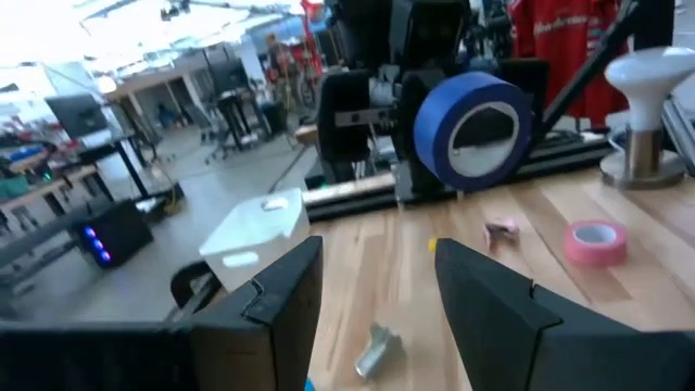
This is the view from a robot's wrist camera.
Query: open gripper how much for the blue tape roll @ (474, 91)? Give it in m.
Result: 0.066
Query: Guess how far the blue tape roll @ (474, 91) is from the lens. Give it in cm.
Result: 17.5
